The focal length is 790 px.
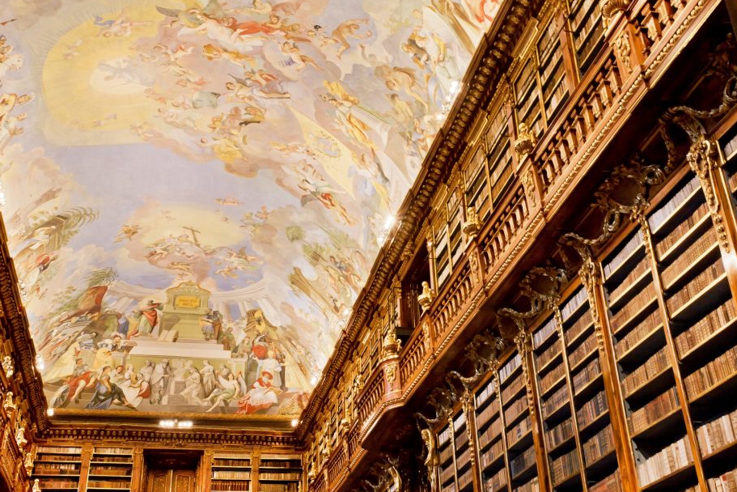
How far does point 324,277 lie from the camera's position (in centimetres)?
1798

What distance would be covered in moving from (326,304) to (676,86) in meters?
13.5

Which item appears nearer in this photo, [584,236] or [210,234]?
[584,236]

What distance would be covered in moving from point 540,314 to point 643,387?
2.13 metres

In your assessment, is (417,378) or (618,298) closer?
(618,298)

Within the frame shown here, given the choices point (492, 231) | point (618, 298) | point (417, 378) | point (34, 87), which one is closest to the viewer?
point (618, 298)

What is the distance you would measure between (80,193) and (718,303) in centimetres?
1358

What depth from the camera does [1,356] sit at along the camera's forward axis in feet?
48.5

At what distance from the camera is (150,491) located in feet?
65.2

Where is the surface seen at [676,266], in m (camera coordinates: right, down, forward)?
(2.21, 0.15, 5.67)

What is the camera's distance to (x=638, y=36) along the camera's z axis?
597 centimetres

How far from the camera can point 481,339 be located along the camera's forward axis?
29.6 feet

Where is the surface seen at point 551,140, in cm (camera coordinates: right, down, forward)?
(168, -97, 729)

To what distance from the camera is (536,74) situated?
9.00 m

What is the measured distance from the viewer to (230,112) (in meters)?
15.0

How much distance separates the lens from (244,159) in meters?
16.2

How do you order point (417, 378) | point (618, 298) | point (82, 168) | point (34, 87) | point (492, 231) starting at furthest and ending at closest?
point (82, 168) → point (34, 87) → point (417, 378) → point (492, 231) → point (618, 298)

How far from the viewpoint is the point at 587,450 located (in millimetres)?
6609

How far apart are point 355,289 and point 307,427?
4.89 m

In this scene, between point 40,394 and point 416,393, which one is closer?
point 416,393

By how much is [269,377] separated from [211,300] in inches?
103

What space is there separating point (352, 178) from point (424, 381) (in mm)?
5876

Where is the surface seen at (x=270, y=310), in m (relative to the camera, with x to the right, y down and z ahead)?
(-2.58, 1.70, 20.87)
